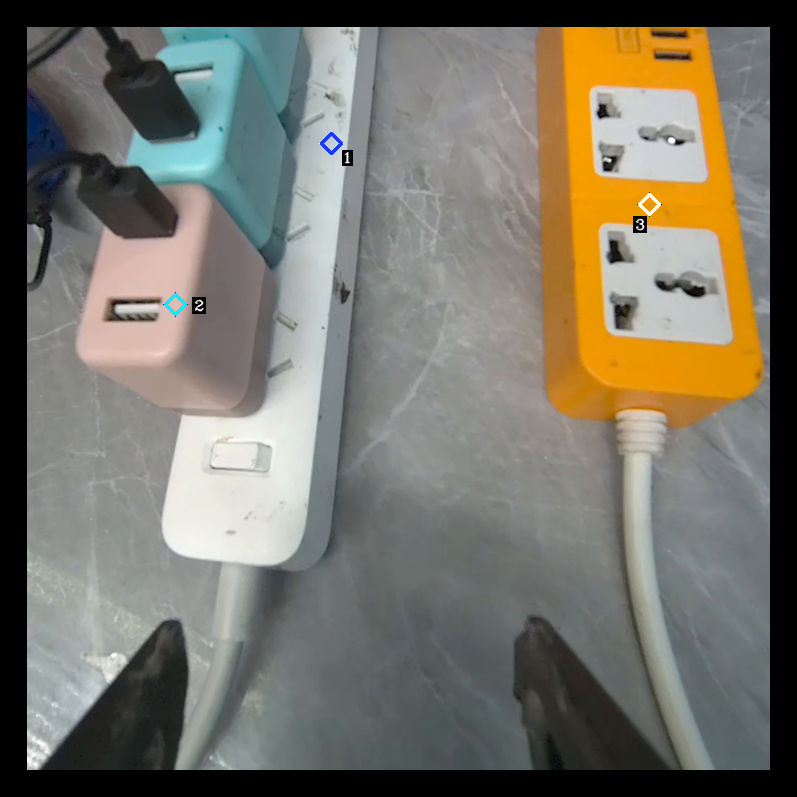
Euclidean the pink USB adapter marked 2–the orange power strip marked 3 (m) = 0.140
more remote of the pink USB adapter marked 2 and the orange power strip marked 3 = orange power strip
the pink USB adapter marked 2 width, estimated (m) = 0.040
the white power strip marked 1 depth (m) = 0.180
